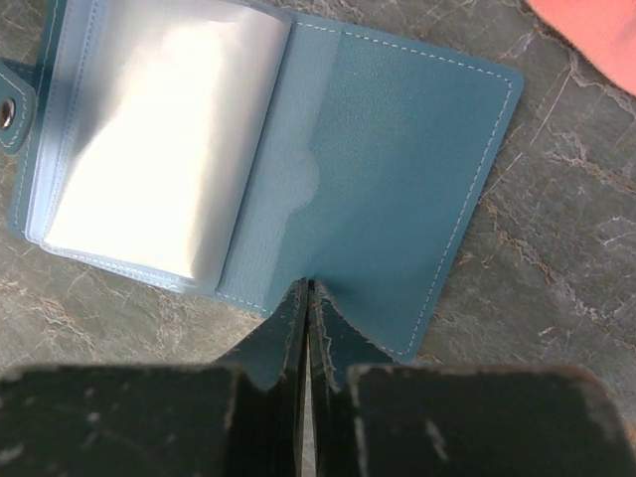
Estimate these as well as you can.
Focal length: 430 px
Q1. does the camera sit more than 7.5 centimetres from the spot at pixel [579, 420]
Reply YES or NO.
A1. NO

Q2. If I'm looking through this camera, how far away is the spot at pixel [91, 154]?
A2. Looks like 14.4 centimetres.

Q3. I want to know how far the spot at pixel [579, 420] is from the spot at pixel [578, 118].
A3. They're about 14.0 centimetres apart.

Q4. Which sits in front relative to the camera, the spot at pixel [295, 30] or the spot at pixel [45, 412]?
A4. The spot at pixel [45, 412] sits closer.

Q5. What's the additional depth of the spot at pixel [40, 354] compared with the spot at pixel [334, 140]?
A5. That's about 2.6 centimetres.

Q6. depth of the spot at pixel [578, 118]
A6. The camera is 14.2 centimetres from the spot at pixel [578, 118].

